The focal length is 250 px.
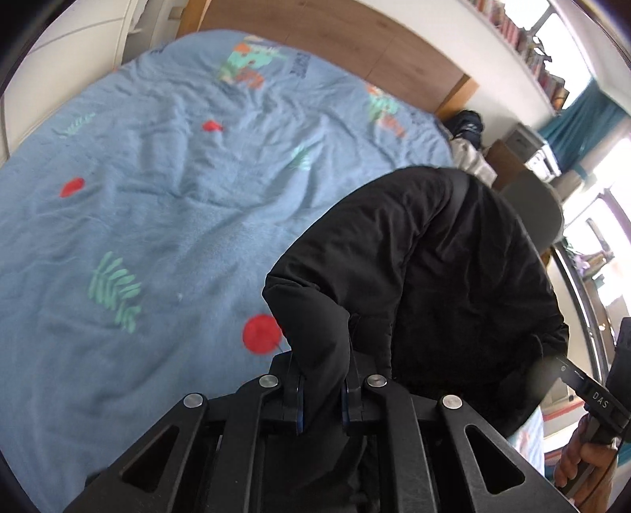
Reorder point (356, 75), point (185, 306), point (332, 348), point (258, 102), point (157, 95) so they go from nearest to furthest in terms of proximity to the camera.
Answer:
point (332, 348)
point (185, 306)
point (157, 95)
point (258, 102)
point (356, 75)

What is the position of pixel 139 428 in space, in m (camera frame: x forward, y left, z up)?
(0.131, 0.155, -0.146)

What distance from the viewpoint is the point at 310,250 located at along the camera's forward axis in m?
0.105

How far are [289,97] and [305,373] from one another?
783mm

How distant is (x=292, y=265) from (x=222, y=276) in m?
0.178

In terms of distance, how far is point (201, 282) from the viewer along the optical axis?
23.5 centimetres

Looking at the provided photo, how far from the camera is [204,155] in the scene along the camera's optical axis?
13.93 inches

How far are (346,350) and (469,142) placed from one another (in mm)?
1426

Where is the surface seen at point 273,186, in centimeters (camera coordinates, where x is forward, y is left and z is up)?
(37.6, 6.7, 11.2)

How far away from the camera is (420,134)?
2.919 feet

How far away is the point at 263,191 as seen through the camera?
14.17 inches

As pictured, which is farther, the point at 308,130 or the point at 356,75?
the point at 356,75

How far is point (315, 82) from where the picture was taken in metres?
0.735

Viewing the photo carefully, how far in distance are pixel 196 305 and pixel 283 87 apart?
2.430 ft

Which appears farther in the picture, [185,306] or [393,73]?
[393,73]

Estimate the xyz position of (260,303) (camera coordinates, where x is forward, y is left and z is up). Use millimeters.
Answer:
(255, 59, -50)

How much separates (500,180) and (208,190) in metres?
1.577

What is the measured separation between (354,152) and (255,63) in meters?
0.514

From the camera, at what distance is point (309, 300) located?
8.5cm

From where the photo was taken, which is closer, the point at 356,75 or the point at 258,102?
the point at 258,102

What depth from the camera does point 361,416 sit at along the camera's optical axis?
0.060 metres

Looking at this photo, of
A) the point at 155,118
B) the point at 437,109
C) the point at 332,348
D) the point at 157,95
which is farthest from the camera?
the point at 437,109

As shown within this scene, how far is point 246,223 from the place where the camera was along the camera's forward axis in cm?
30.6
